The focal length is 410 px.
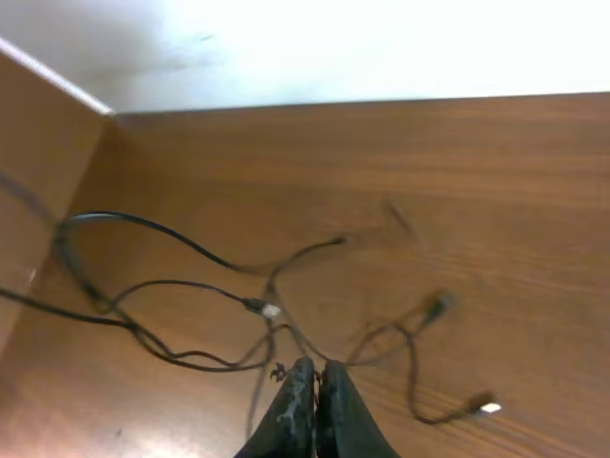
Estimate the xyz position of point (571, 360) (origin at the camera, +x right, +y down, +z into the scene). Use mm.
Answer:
(266, 132, 399)

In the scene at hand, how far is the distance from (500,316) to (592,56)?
30.1cm

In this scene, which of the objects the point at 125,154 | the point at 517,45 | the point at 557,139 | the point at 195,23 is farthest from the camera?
the point at 125,154

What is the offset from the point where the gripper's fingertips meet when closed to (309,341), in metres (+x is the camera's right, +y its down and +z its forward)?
(0.003, 0.116, 0.459)

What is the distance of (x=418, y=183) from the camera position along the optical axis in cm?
55.3

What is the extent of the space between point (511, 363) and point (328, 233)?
28.7 cm

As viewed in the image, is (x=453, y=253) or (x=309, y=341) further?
(x=309, y=341)

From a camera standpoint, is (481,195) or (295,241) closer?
(481,195)

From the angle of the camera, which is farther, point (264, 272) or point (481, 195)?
point (264, 272)

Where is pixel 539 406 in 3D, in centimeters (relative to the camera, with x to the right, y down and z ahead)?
(23.4, 17.7, 39.9)

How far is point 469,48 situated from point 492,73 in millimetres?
51

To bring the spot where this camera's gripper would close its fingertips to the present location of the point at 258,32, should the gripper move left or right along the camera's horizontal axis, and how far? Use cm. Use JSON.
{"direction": "left", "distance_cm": 6.8}

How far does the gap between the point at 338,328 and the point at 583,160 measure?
1.165 feet

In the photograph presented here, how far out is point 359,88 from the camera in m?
0.629

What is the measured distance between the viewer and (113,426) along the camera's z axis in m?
0.679

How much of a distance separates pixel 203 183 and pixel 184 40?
0.810ft

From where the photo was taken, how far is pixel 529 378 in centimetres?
41.2

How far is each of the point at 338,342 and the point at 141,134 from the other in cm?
69.1

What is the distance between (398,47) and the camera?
517mm

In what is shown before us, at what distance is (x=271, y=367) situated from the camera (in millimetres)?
570

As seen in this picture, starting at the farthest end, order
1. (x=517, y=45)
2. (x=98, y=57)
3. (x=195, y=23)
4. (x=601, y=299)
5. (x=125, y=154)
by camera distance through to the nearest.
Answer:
(x=125, y=154), (x=98, y=57), (x=195, y=23), (x=517, y=45), (x=601, y=299)

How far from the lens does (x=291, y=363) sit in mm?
556

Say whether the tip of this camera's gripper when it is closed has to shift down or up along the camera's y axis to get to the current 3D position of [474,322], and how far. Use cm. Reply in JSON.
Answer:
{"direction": "down", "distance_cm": 7.1}

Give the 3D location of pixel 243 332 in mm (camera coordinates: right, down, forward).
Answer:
(-90, 153, 614)

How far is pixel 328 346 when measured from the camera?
21.13 inches

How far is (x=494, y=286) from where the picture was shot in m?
0.459

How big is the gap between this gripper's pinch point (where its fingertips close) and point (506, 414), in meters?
0.406
